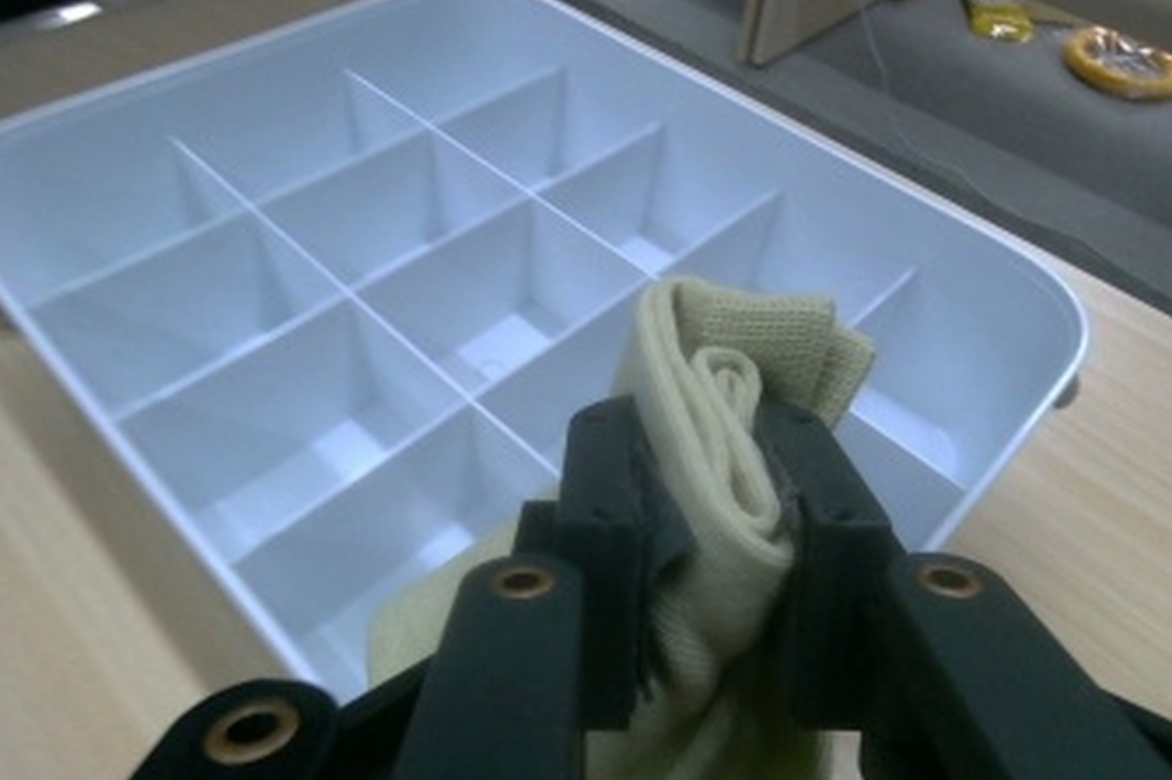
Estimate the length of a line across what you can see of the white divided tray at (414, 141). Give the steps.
Actual size ≈ 26.4 cm
Edges: (88, 415), (940, 200)
Apparent size = √((940 - 88)² + (415 - 200)²) = 879 px
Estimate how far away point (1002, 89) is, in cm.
191.5
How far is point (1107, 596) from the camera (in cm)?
25.9
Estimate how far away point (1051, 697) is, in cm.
5.4
